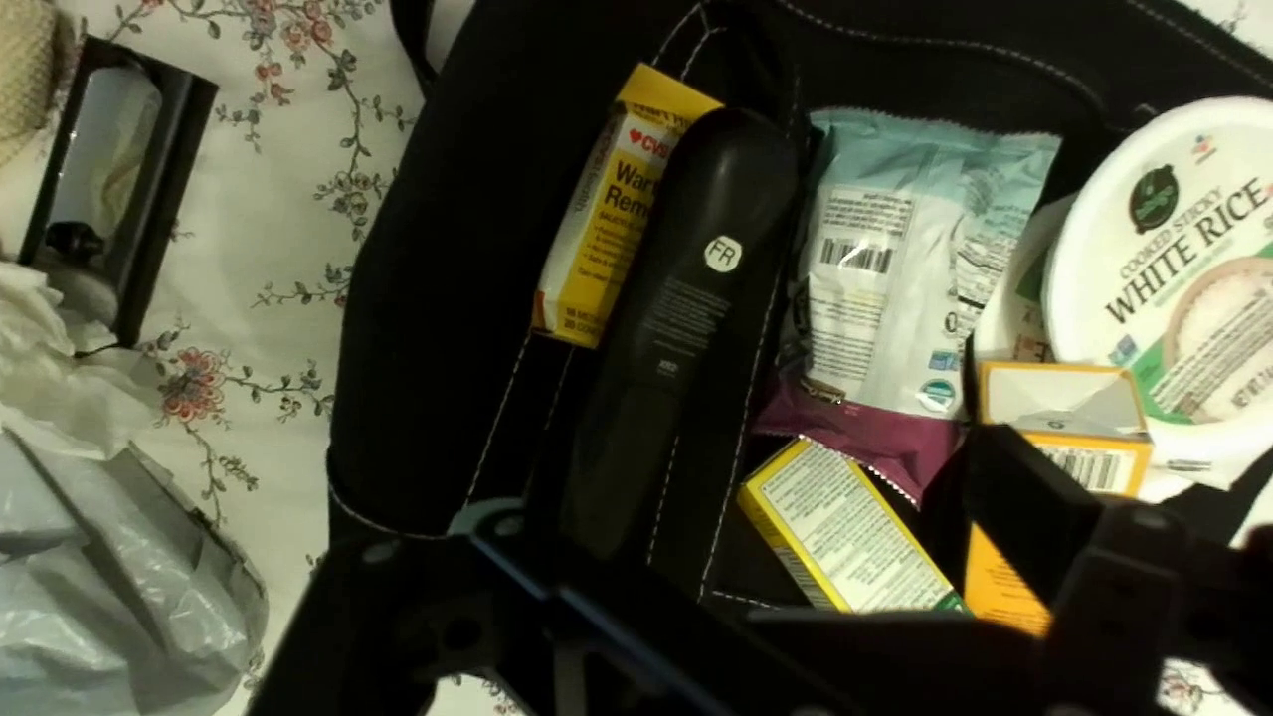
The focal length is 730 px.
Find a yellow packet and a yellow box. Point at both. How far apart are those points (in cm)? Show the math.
Yellow packet: at (656, 110), depth ≈ 27.5 cm
Yellow box: at (859, 565), depth ≈ 28.9 cm
Offset across the image ≈ 19.3 cm
Depth offset = 28.9 - 27.5 = 1.4 cm
Straight-line distance = sqrt(offset across the image^2 + depth offset^2) = sqrt(19.3^2 + 1.4^2) = 19.4 cm
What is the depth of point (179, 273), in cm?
37.5
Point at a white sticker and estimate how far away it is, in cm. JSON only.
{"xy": [722, 255], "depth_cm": 25.8}
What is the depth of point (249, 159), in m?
0.369
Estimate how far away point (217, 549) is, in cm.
39.2
